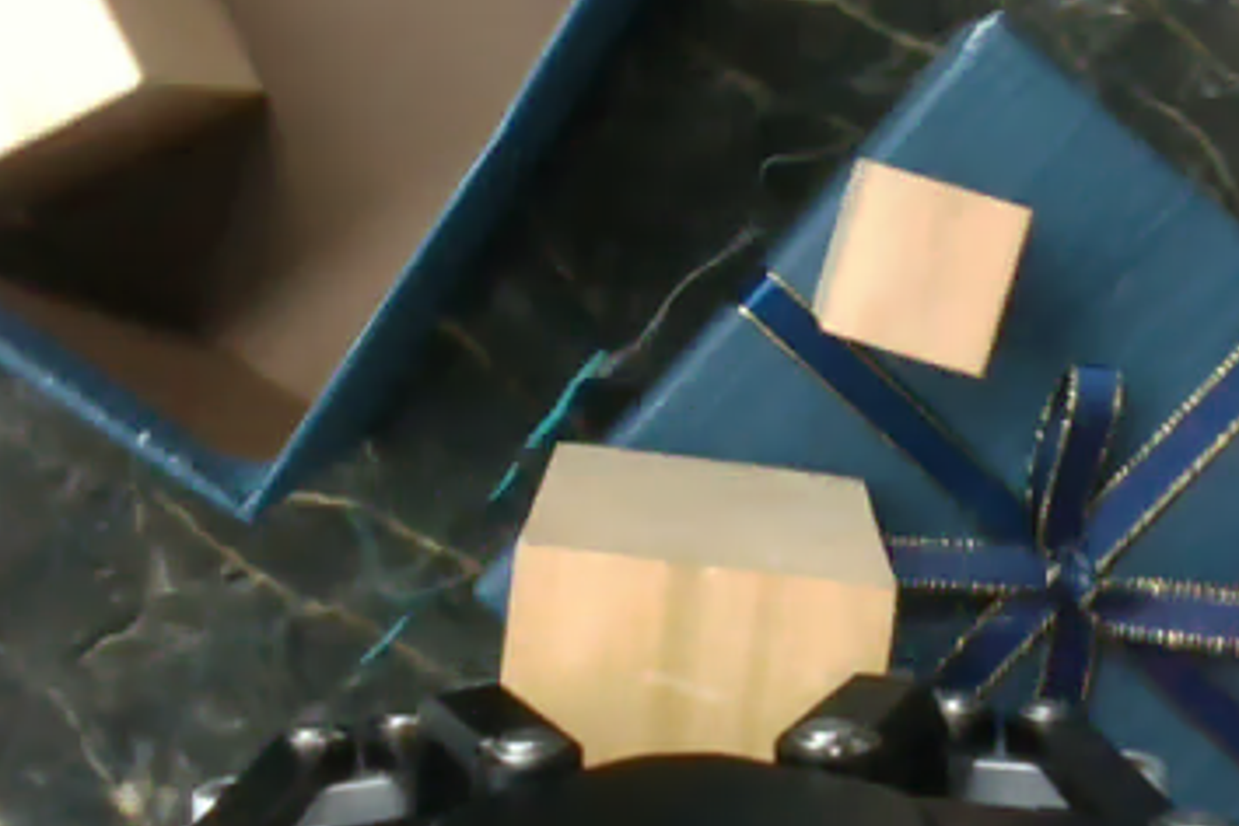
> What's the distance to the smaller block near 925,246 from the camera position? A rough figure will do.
27 centimeters
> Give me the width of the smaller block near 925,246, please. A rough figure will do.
3 centimeters
